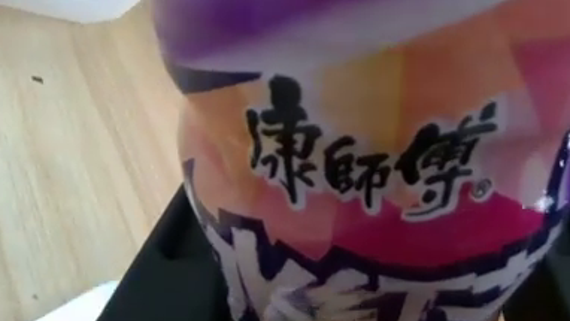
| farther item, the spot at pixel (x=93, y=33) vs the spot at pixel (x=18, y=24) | spot at pixel (x=93, y=33) |
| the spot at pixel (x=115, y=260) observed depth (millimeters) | 241 |
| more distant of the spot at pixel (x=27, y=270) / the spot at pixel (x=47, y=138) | spot at pixel (x=47, y=138) |
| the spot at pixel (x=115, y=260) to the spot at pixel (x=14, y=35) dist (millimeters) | 138 |
